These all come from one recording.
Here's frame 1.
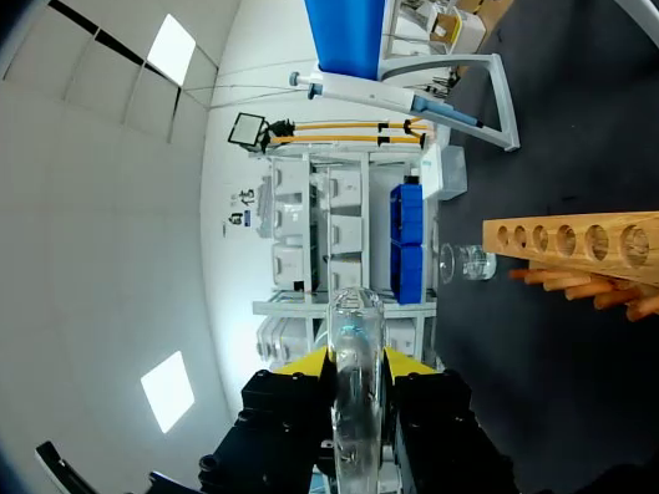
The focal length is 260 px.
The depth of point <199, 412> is 2.17 meters.
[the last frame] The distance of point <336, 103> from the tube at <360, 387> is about 2.64 meters.
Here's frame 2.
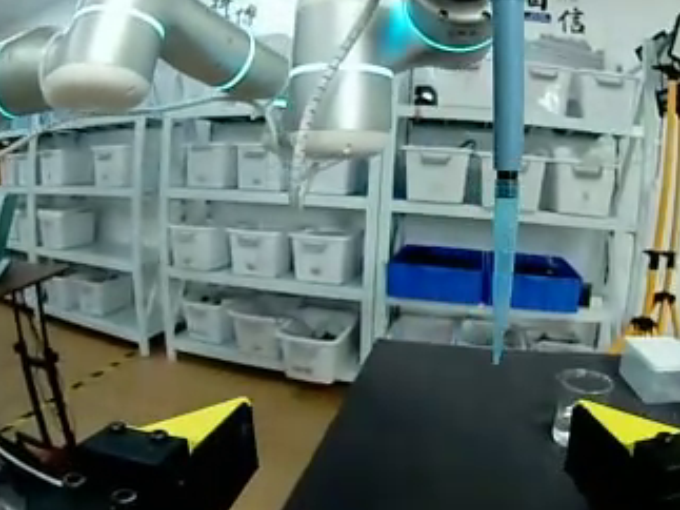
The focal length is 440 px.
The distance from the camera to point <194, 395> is 2.03 meters.
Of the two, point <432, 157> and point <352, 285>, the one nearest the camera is point <432, 157>.
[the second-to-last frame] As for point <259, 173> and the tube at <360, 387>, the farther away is point <259, 173>.
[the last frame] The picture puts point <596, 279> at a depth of 2.17 meters.
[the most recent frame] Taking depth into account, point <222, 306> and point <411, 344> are 1.73 meters apart.
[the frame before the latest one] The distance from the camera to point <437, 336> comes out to 0.68 meters.
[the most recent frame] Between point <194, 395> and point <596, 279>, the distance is 2.22 meters.
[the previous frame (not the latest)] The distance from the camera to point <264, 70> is 2.38 meters.
